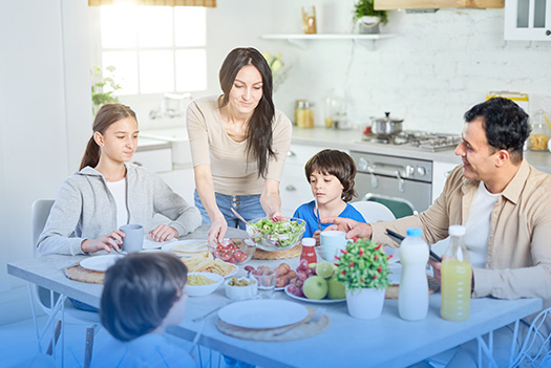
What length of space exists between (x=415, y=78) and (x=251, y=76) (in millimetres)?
2332

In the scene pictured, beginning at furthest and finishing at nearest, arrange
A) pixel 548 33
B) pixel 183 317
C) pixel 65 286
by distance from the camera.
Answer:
pixel 548 33 → pixel 65 286 → pixel 183 317

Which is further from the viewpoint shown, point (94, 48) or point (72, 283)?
point (94, 48)

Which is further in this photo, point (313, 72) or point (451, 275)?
point (313, 72)

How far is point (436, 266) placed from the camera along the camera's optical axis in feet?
6.70

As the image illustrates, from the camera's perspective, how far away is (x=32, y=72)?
3852mm

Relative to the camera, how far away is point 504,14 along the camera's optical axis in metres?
4.43

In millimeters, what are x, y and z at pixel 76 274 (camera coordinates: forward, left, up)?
(2296, 572, -259)

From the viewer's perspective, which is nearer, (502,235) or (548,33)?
(502,235)

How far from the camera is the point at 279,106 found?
18.3 feet

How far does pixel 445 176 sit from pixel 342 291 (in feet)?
7.34

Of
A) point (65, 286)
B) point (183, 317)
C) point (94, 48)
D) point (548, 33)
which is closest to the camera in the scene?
point (183, 317)

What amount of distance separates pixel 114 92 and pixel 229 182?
2.03 metres

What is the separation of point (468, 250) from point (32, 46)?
7.91 feet

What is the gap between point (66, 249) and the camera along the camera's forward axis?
2.51 m

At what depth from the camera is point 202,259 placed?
2.35 metres

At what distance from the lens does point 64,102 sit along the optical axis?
3.98 metres

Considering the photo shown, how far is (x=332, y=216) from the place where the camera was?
9.49 ft

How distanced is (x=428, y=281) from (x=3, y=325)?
2555mm

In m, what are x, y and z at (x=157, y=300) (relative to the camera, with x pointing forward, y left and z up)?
(1.73, 0.25, -0.25)

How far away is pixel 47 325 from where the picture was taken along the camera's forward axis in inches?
102

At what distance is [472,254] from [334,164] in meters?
0.67

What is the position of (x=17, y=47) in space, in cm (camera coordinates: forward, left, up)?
(379, 122, 64)
